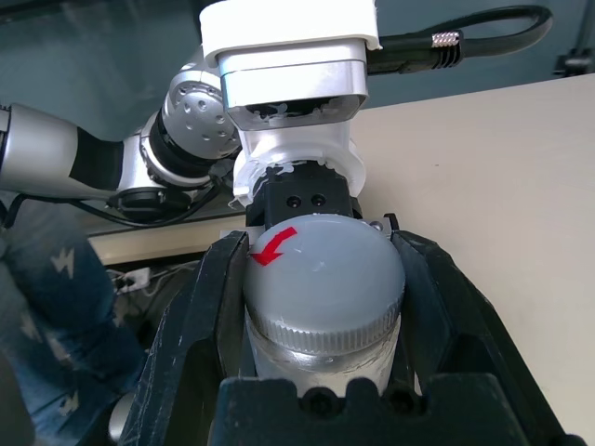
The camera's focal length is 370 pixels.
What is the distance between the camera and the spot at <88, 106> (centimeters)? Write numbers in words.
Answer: one hundred thirteen centimetres
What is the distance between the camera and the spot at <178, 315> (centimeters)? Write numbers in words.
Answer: eight centimetres
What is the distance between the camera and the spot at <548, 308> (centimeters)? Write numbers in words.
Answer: twenty-eight centimetres
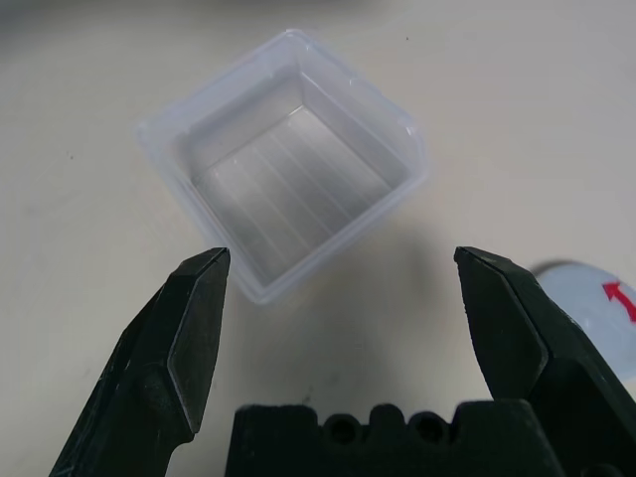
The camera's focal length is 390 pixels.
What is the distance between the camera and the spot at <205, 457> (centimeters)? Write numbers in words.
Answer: fifteen centimetres
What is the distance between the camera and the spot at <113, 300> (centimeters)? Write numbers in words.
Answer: seventeen centimetres
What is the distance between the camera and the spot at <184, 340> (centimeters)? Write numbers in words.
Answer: eight centimetres
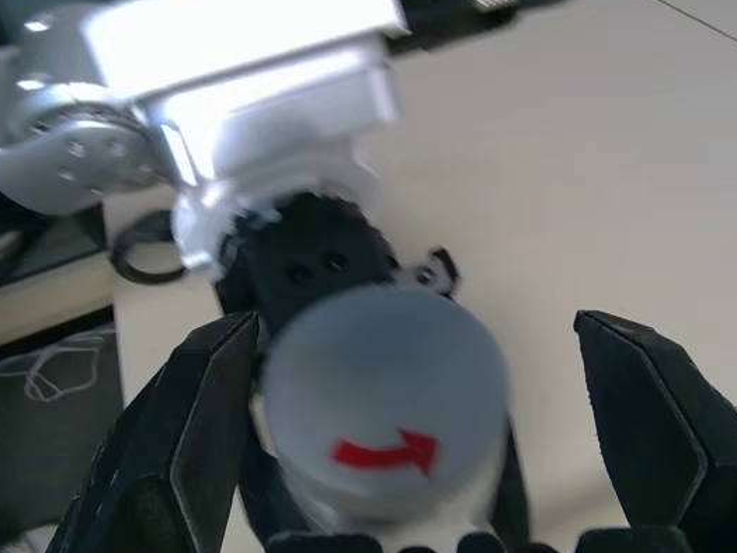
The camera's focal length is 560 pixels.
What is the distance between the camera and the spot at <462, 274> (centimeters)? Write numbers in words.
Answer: thirty-two centimetres
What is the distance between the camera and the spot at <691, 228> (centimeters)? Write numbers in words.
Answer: thirty-three centimetres
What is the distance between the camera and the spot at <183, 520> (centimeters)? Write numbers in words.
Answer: seven centimetres
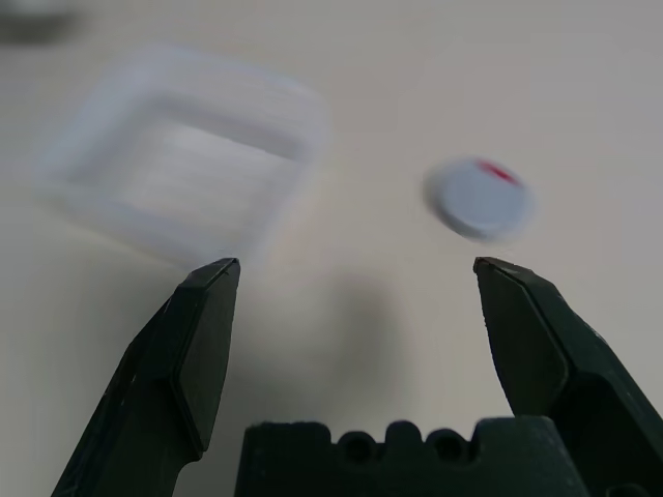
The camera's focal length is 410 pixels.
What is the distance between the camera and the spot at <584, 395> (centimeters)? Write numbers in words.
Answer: eight centimetres
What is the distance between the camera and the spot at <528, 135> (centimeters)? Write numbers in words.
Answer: twenty-one centimetres
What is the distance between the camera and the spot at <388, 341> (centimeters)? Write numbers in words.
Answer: sixteen centimetres
